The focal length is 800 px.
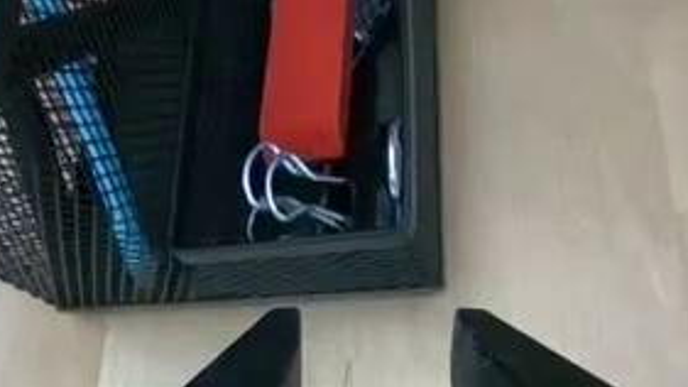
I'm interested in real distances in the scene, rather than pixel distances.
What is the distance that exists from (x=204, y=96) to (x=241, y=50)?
1.8cm

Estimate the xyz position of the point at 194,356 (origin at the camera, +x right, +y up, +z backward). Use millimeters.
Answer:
(-38, -41, -196)

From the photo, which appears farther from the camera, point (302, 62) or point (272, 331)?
point (302, 62)

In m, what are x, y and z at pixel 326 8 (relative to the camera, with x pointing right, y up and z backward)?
(-0.005, 0.044, -0.192)

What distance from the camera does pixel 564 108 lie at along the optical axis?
194 millimetres

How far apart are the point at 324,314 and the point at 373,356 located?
0.054 feet

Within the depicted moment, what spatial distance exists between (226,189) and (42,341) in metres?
0.068

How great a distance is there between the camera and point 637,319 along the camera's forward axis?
16.8cm

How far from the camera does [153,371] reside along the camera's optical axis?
19.7 cm

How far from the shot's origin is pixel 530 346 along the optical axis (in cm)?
9.3

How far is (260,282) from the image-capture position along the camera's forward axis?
182mm

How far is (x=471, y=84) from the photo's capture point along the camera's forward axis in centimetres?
20.5

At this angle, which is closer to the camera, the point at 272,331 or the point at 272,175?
the point at 272,331

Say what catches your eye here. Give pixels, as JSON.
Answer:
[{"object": "black mesh organizer", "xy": [106, 82]}]

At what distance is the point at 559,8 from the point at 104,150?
0.119 metres

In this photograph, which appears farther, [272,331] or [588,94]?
[588,94]

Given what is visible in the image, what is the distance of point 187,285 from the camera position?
0.191 metres

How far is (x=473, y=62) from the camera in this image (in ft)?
0.681
